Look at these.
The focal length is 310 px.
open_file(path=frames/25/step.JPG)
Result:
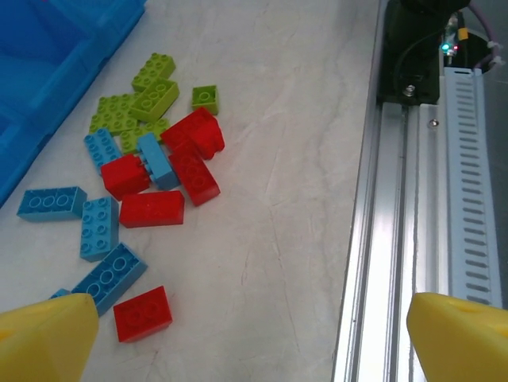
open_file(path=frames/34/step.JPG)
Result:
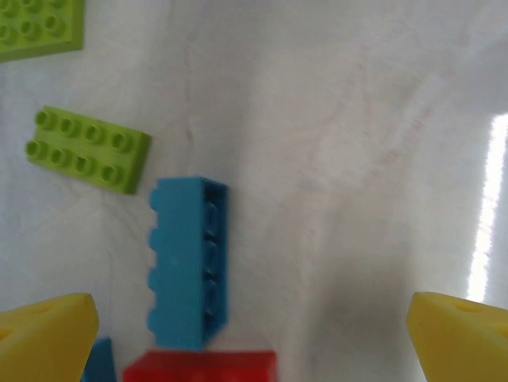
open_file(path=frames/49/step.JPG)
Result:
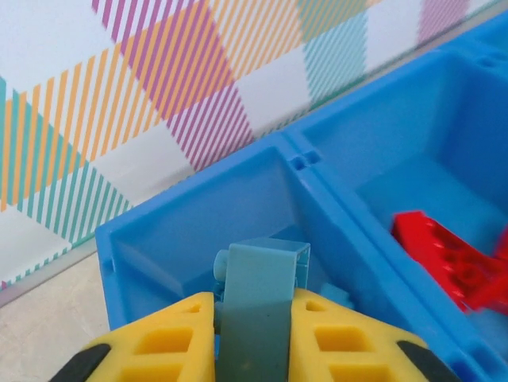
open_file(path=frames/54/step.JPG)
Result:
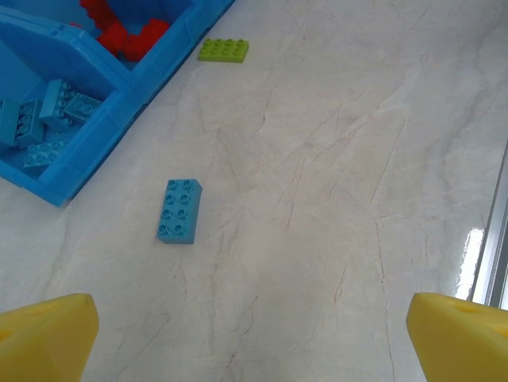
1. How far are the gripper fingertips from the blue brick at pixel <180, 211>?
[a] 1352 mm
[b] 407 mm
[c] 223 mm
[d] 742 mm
c
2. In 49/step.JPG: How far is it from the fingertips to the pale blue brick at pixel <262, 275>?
16 mm
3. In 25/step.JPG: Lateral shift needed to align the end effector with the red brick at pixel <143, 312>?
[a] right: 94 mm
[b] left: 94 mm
b
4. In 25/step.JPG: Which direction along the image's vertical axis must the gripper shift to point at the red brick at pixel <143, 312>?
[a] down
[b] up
a
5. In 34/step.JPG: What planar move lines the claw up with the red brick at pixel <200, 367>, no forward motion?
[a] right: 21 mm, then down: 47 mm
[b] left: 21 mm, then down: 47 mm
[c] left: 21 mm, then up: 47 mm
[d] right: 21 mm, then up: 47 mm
b
